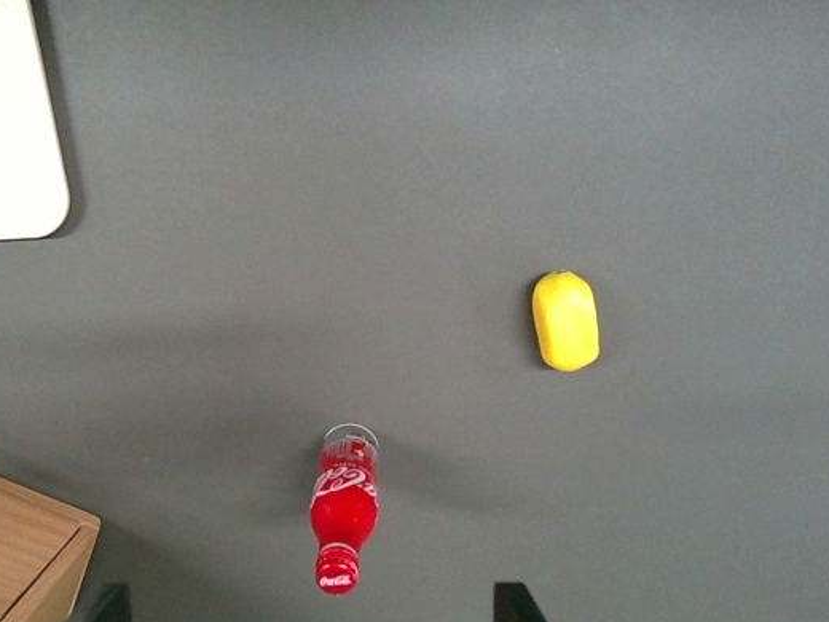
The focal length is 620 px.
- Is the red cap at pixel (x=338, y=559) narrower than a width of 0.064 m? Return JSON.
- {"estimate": true}
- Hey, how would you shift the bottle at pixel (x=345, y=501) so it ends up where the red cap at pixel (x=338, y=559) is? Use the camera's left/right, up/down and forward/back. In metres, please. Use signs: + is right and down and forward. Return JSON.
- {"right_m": -0.004, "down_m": 0.028, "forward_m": -0.048}
